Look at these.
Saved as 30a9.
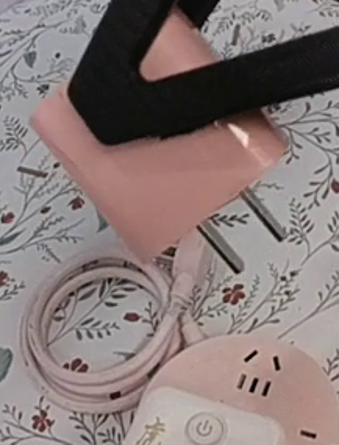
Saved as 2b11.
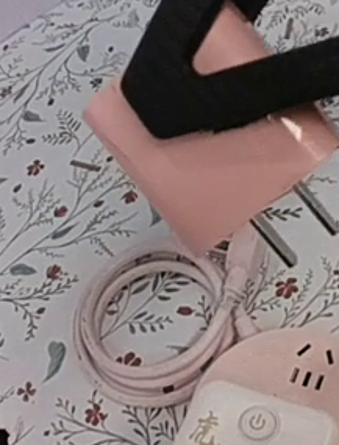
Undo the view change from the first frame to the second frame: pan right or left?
right
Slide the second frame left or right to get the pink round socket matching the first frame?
left
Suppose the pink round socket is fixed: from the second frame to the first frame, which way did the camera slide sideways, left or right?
right
